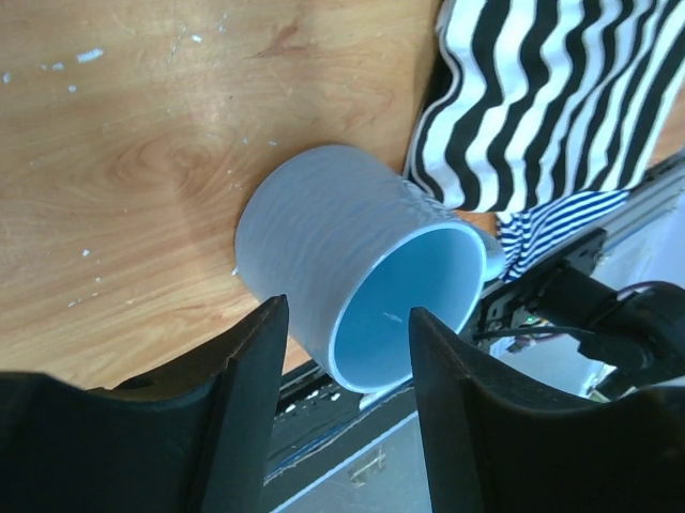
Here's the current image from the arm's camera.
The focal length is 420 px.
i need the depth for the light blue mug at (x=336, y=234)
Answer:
~166 mm
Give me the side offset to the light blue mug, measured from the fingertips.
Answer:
left by 5 mm
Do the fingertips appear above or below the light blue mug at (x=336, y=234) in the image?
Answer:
below
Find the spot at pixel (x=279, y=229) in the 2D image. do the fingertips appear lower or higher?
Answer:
lower
